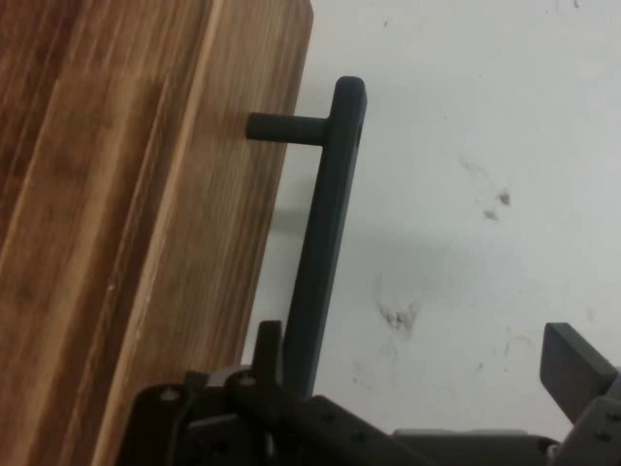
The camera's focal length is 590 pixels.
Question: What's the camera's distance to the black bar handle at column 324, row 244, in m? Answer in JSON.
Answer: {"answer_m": 0.260}

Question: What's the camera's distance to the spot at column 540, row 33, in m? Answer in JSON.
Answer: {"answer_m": 0.342}

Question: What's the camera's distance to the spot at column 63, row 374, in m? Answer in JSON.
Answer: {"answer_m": 0.200}

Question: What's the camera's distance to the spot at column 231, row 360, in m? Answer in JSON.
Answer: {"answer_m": 0.307}

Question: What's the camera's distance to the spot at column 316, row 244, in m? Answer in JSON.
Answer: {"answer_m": 0.261}

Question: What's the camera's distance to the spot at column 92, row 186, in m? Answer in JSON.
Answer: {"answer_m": 0.217}

